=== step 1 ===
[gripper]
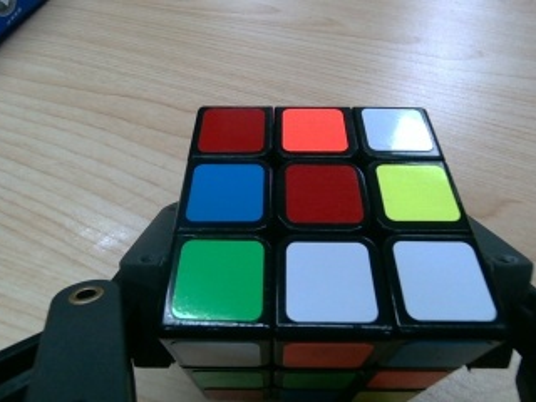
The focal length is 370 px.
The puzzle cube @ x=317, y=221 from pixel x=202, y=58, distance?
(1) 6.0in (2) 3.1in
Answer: 1
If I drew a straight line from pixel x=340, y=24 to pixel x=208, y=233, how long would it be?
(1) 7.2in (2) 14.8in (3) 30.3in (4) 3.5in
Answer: 1
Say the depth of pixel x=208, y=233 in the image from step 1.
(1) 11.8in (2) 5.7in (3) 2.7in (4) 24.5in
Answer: 3
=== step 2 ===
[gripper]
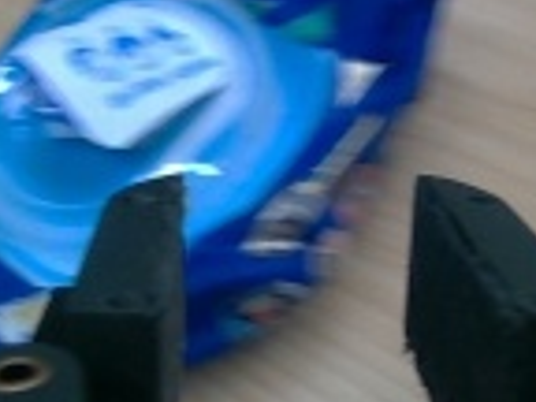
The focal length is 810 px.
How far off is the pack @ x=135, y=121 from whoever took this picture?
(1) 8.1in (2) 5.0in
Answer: 1
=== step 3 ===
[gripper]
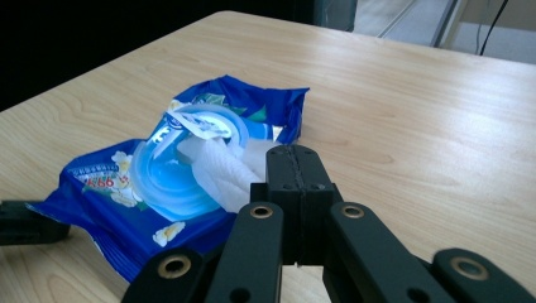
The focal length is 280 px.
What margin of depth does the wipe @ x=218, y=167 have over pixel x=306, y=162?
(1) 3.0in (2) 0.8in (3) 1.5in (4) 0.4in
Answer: 1
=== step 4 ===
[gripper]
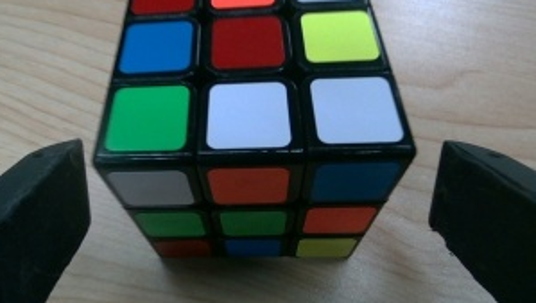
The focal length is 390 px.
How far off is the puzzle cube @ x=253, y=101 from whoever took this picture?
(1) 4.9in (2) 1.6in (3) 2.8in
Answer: 3
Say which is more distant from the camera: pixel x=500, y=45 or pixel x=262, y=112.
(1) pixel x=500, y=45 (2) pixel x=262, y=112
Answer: 1
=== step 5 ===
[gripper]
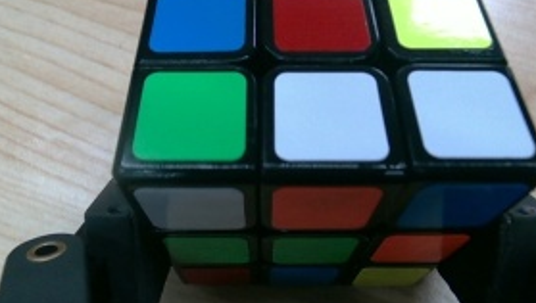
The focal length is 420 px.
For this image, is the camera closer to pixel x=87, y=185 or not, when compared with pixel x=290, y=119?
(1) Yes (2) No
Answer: 2
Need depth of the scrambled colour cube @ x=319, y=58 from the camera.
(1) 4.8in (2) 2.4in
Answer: 2
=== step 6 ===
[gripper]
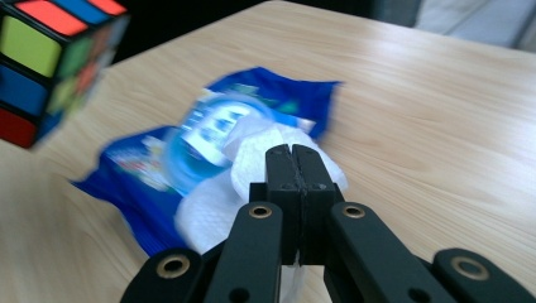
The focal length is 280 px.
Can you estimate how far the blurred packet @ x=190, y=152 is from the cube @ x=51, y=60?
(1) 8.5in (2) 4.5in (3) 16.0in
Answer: 2
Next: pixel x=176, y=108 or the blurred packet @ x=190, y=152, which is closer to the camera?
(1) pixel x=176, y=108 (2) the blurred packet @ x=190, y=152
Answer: 2
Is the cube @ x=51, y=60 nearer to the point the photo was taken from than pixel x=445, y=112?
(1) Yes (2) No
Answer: 1
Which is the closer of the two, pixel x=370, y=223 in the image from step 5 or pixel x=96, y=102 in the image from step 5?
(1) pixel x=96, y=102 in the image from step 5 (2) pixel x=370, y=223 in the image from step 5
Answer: 2
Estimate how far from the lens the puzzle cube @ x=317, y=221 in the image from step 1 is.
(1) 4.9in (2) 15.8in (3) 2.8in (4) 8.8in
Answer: 3
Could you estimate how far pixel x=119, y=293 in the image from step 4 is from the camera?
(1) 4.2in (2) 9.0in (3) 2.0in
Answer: 1
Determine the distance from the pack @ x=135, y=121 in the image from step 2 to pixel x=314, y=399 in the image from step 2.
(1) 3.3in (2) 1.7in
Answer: 1
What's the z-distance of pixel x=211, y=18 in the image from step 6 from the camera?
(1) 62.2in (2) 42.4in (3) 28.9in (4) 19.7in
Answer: 2
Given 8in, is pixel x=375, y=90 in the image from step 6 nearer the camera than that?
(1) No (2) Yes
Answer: 1
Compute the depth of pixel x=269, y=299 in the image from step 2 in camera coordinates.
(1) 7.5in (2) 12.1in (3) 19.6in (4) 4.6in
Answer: 1
